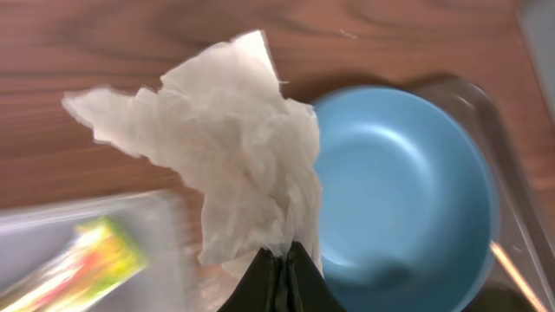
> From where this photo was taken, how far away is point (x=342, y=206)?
Around 10.7 in
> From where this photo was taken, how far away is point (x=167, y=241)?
Around 9.8 in
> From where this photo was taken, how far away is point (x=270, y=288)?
Around 2.5 in
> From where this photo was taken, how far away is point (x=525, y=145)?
Around 12.5 in
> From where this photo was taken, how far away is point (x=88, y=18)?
Around 10.6 in
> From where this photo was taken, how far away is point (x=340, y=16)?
Around 12.1 in
